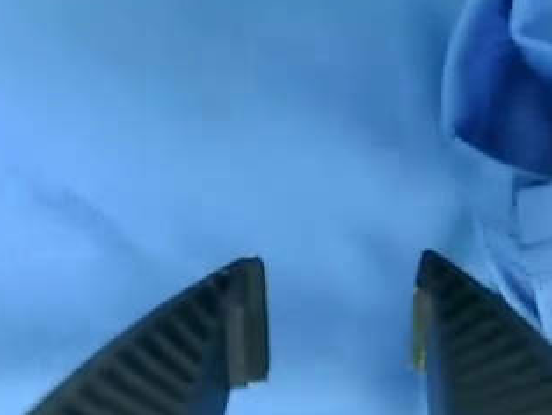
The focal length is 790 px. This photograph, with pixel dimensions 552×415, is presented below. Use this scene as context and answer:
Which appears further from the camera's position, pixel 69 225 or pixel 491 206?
pixel 69 225

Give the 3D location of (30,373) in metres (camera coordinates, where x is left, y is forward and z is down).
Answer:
(0.055, 0.184, 0.037)

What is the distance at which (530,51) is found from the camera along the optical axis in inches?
5.40

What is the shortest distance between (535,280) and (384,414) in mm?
52

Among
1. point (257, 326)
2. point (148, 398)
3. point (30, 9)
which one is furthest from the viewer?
point (30, 9)

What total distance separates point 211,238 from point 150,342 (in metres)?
0.058

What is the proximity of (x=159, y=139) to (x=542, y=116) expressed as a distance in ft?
0.246

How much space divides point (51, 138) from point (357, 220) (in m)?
0.064

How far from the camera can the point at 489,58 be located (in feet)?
0.471

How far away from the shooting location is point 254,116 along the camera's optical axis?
0.156 m

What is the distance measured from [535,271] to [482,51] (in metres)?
0.041

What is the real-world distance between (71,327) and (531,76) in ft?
0.364

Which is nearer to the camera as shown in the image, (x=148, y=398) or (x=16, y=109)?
(x=148, y=398)

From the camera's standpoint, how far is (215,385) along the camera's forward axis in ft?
0.378

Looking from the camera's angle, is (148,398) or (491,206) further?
(491,206)

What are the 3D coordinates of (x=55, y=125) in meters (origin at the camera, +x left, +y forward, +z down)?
(0.044, 0.159, -0.016)

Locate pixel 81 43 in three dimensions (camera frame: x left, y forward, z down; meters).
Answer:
(0.037, 0.152, -0.031)

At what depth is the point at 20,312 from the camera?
0.178 m

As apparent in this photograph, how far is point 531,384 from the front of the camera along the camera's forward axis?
0.326 feet

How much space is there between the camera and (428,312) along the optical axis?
0.122 metres

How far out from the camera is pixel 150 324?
0.115 metres

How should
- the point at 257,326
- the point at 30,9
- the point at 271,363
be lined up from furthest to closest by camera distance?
the point at 271,363 > the point at 30,9 > the point at 257,326

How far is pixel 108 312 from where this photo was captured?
0.177m
